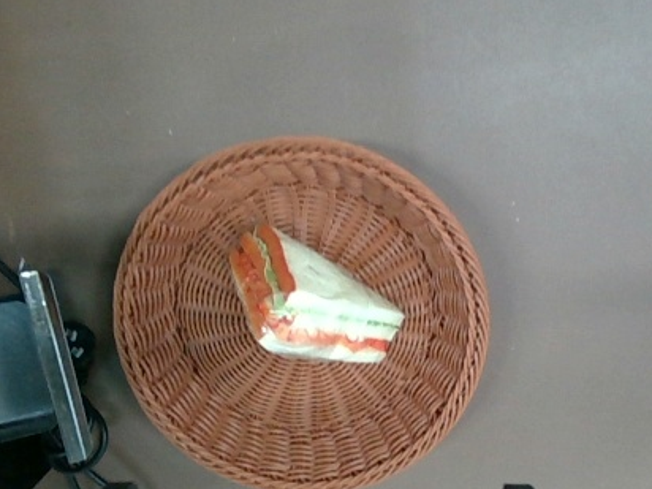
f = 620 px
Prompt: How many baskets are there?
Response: Just one

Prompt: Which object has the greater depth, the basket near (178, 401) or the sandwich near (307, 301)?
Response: The basket.

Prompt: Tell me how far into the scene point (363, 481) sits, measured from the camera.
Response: 499 millimeters.

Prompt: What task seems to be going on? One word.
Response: Picking

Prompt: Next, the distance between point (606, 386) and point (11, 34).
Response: 572 millimeters.

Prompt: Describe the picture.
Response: A wrapped sandwich lies in a round reddish-brown wicker basket on a plain grey-brown surface, with a dark device and black cables at the left edge.

